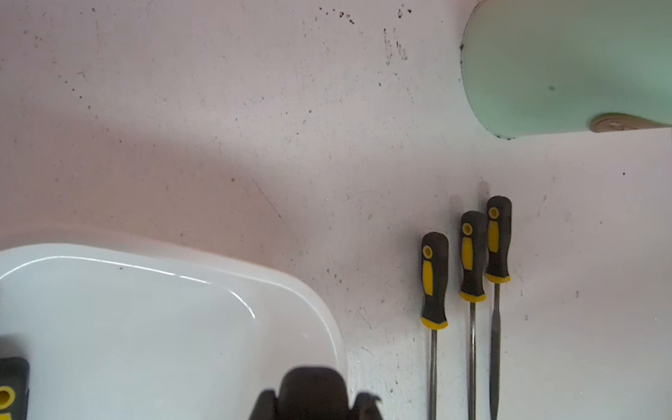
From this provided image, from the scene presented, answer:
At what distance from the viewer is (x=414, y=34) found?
283mm

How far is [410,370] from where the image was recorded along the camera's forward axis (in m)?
0.30

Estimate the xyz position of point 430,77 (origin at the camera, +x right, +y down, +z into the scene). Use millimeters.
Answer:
(66, -89, 292)

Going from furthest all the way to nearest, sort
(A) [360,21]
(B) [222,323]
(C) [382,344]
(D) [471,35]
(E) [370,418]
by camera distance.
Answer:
(D) [471,35], (C) [382,344], (A) [360,21], (B) [222,323], (E) [370,418]

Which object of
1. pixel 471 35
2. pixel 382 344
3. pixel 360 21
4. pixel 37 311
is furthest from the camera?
pixel 471 35

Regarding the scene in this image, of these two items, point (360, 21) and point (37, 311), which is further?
point (360, 21)

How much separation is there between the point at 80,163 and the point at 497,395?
0.33 m

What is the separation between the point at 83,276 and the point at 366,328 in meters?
0.17

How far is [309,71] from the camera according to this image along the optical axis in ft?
0.79

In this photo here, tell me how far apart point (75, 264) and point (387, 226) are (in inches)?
7.11

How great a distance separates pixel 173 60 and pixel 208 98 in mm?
24

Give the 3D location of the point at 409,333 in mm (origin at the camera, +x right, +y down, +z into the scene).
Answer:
(50, 79, 294)

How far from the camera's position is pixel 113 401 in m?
0.19

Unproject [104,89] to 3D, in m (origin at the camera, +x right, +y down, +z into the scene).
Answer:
(-0.109, -0.053, 0.182)

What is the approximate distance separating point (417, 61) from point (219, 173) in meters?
0.16

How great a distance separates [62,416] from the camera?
18.2 cm

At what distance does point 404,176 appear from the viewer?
0.933 feet

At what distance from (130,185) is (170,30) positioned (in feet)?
0.25

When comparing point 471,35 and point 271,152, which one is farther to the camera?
point 471,35

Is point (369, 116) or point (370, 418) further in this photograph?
point (369, 116)

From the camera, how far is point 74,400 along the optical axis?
0.18 m

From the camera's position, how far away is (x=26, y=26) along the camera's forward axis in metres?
0.17

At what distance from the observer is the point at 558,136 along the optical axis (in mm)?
380
